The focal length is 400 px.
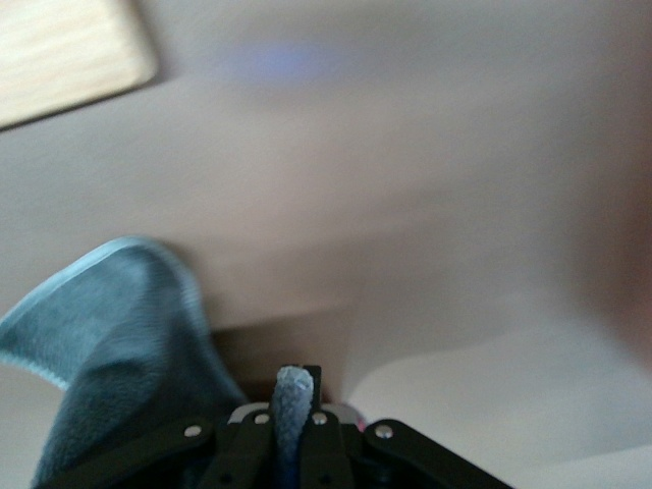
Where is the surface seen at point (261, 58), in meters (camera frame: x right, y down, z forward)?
(-0.026, -0.071, 0.149)

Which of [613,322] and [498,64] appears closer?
[498,64]

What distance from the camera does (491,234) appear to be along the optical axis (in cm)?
19.4

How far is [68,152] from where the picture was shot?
16.0 cm

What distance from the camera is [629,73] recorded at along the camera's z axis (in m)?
0.162

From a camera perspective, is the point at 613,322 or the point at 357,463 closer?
the point at 357,463

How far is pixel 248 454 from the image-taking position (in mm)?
96

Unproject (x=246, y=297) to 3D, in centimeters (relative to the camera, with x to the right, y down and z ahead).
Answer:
(-4.2, 2.6, 20.1)

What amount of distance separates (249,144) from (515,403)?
0.767ft

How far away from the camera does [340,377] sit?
0.766 ft

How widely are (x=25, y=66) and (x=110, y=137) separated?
33 mm

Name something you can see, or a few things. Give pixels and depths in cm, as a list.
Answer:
- cloth [112, 326]: 17.5 cm

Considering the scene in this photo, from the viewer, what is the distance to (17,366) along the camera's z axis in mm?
210

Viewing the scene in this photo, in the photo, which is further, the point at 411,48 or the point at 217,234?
the point at 217,234

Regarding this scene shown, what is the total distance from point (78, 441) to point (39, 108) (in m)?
0.119

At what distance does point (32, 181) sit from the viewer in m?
0.165

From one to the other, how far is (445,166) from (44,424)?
27.0 centimetres

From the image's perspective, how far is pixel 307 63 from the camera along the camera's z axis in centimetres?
15.1
